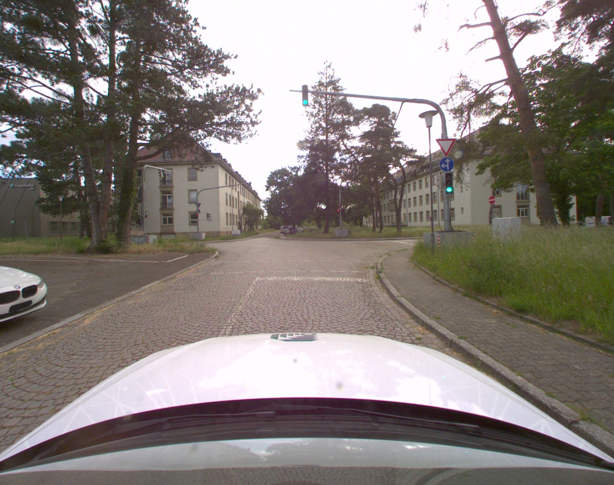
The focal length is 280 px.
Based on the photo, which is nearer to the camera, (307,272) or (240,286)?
(240,286)

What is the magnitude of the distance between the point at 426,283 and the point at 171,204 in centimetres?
5023

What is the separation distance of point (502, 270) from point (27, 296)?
8.26 meters

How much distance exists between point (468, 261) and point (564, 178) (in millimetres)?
16858

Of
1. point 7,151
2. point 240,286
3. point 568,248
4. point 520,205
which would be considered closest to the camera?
point 568,248

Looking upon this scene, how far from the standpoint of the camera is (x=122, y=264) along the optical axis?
11.4 meters

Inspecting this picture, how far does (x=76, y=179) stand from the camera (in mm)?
36778

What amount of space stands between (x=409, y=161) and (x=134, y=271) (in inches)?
1128

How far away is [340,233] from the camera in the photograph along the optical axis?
33.6 m

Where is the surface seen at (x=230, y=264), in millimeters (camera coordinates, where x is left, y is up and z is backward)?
(3195, -894, -11696)

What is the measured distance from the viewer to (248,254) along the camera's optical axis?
51.7ft

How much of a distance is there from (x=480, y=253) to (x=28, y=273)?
28.9 ft

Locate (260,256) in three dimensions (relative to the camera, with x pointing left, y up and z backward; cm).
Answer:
(239, -70, -1434)

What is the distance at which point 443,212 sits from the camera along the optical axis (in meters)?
55.2

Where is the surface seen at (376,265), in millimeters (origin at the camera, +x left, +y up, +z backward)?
(-2546, -839, -10786)

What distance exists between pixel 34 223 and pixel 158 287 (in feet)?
171

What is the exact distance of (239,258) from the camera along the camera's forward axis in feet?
45.7

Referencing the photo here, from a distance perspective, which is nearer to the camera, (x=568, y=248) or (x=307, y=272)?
(x=568, y=248)

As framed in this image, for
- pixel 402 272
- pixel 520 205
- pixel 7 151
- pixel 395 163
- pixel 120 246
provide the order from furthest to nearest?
pixel 520 205
pixel 395 163
pixel 120 246
pixel 7 151
pixel 402 272

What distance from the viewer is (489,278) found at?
561 cm

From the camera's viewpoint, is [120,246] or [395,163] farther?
[395,163]

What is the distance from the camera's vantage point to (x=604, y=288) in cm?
399

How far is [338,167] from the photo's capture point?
34.5m
